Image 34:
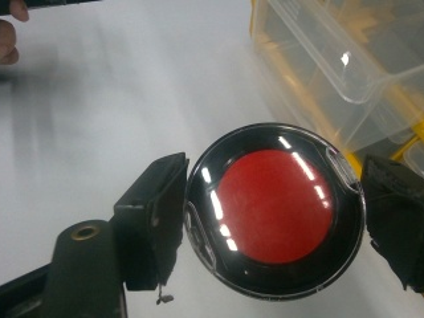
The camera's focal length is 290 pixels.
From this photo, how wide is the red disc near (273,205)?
Around 3.2 cm
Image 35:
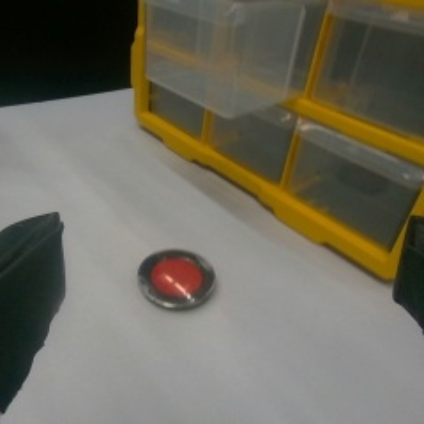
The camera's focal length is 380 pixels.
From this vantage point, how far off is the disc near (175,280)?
Around 30.0 cm
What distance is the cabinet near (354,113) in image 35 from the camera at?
Around 30.6 cm
